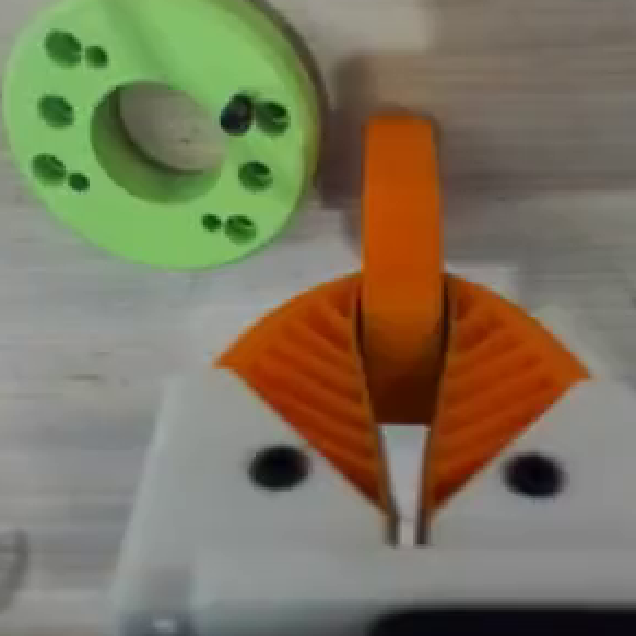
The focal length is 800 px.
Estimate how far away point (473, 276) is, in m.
0.27
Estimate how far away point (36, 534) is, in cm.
35.9
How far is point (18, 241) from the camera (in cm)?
27.0
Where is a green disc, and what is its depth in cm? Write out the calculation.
Pixel: (156, 25)
Opposite edges: (31, 23), (296, 209)
Apparent size = sqrt((296 - 31)**2 + (209 - 23)**2) = 324 px
Real size ~ 8.5 cm
Depth = focal length * real size / apparent size = 800 * 8.5 / 324 = 21.0 cm
